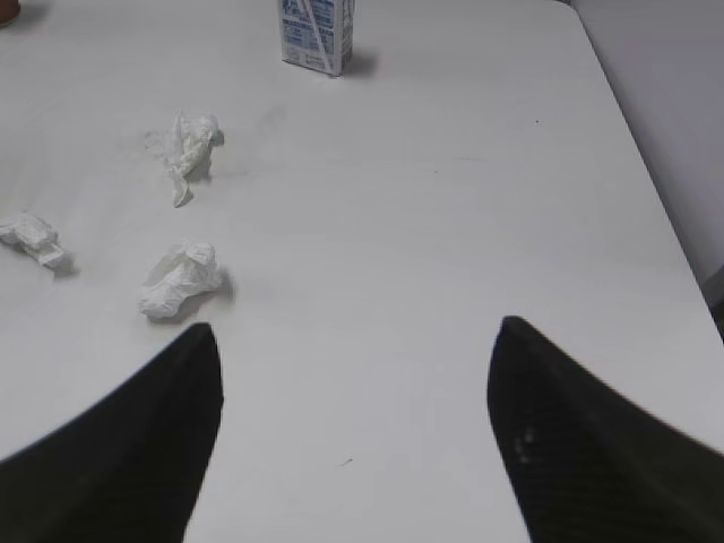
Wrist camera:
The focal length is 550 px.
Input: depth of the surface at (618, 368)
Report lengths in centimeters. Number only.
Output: 35.8
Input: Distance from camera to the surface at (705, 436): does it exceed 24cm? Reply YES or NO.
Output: YES.
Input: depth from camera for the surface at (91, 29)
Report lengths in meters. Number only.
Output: 0.592
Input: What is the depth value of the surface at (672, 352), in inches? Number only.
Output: 14.4
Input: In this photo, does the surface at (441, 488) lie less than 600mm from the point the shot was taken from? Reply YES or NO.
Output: YES.
